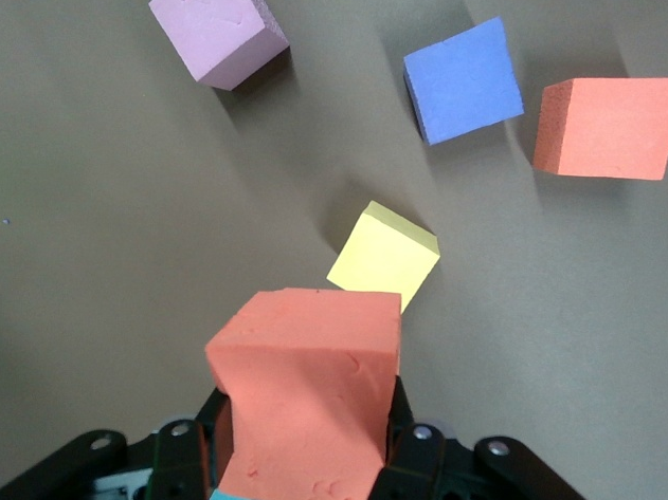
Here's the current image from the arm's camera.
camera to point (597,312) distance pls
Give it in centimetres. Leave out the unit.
34.0
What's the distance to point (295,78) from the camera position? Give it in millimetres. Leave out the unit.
333
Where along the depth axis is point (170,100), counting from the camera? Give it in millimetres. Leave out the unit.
357
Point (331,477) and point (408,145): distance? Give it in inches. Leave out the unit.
10.3
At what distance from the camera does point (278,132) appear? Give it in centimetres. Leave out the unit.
34.8
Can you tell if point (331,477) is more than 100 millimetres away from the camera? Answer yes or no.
yes
